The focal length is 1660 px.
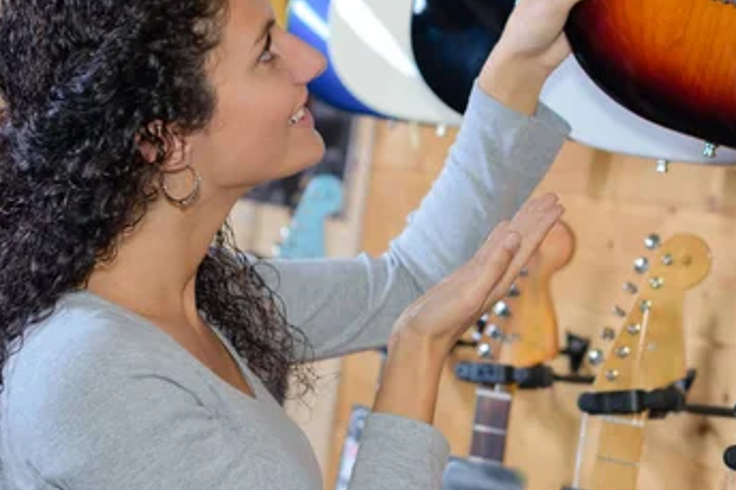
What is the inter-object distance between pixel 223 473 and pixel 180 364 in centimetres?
10

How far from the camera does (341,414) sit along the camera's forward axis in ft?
8.45

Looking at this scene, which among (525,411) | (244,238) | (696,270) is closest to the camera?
(696,270)

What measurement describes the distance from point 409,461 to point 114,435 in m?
0.22

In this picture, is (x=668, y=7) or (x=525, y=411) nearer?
(x=668, y=7)

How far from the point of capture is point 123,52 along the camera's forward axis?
130 centimetres

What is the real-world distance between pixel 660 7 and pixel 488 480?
2.05ft

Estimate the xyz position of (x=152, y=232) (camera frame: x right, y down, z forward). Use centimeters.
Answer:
(-17, -1, 136)

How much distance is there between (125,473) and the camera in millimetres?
1176

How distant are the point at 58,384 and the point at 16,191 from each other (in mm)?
237

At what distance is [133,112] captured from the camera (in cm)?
131

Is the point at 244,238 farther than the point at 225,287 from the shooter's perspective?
Yes

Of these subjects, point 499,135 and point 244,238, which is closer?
point 499,135

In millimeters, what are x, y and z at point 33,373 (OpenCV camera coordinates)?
(-245, 94, 1228)

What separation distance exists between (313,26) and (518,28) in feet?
2.01

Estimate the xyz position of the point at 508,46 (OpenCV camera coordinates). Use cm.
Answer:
(12, -18, 147)

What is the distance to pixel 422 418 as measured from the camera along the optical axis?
126 centimetres

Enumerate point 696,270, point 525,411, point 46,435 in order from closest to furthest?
point 46,435, point 696,270, point 525,411

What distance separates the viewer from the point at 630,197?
6.60 ft

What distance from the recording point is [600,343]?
6.35 feet

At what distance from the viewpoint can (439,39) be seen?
1743 millimetres

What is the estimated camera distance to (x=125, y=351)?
1.22 metres

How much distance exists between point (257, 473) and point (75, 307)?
0.20 meters
